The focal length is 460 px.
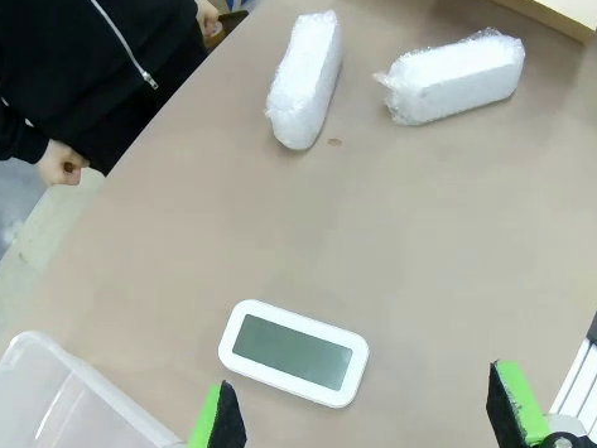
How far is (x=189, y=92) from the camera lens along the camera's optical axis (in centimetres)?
60.7

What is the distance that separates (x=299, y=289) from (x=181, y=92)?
0.33 m

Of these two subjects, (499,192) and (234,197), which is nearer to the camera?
(499,192)

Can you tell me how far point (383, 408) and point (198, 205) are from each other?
0.31m

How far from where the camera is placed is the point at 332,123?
0.55 m

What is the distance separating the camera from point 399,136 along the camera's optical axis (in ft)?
1.73

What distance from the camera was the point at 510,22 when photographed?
0.57m

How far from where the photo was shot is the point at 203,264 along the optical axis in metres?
0.51

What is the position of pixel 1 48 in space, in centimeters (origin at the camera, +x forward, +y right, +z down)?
(49.0, -39.9, -23.9)

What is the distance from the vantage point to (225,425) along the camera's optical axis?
0.12 meters

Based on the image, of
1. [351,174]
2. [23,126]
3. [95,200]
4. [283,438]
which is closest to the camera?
[283,438]

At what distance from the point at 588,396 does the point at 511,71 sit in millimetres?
442

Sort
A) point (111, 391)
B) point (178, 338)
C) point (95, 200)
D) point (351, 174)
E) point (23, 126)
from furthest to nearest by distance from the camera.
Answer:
point (23, 126)
point (95, 200)
point (351, 174)
point (178, 338)
point (111, 391)

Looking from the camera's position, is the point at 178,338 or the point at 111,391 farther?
the point at 178,338

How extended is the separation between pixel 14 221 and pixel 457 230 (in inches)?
72.98

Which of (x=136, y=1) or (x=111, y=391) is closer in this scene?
(x=111, y=391)

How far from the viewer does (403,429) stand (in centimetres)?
40.8

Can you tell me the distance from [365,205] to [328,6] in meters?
0.33

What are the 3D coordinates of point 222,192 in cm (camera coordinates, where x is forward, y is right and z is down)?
(53.8, -9.0, -3.8)

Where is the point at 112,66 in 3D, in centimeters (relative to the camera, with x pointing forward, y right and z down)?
(61.3, -27.6, -23.4)

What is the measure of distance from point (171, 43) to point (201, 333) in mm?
466

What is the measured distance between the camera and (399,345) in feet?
1.45

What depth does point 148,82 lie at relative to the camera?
26.56 inches
